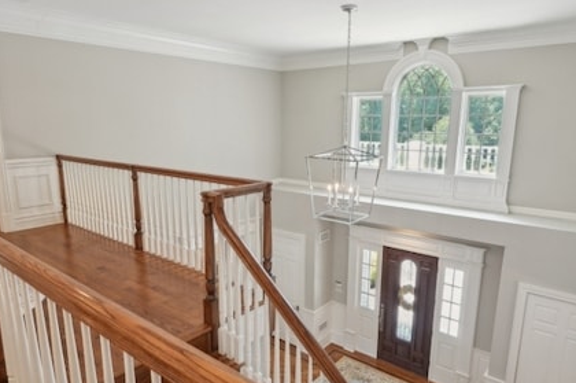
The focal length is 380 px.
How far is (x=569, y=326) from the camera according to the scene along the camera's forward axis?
4517mm

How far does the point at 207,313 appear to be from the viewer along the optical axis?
8.69 feet

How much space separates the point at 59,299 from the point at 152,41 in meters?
5.14

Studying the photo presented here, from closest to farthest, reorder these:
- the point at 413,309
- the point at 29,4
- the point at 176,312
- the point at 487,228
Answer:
the point at 176,312 → the point at 29,4 → the point at 487,228 → the point at 413,309

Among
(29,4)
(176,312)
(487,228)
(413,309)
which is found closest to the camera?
(176,312)

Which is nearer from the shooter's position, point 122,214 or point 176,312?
point 176,312

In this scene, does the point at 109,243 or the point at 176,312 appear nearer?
the point at 176,312

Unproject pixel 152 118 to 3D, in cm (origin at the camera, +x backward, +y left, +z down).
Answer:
(-564, 199, -106)

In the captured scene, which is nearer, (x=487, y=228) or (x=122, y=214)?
(x=122, y=214)

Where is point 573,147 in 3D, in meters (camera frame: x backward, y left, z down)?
(-4.90, -3.59, -0.54)

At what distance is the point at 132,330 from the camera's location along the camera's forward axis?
0.88 metres

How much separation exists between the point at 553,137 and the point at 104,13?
5.73 meters

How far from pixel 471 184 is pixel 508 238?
1075mm

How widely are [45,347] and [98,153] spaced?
14.4ft

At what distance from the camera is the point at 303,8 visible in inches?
165

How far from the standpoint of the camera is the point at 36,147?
4.60m

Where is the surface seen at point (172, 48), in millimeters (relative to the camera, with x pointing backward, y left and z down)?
(-5697, 1710, -2090)

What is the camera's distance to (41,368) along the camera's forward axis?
1.28 metres

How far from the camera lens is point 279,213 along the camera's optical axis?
7.19m

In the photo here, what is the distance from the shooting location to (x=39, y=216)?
4.74m

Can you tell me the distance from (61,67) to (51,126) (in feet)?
2.38

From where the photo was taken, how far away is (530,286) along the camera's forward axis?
15.6 feet

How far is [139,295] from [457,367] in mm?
5057
